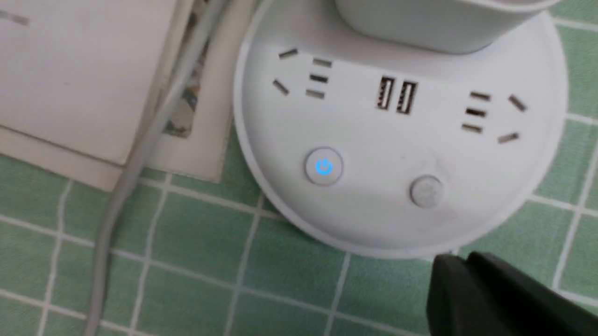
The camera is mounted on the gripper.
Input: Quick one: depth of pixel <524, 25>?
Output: 16.4 cm
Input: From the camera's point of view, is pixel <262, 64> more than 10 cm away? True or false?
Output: True
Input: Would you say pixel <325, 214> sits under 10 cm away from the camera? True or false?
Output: False
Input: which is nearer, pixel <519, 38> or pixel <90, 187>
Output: Pixel <519, 38>
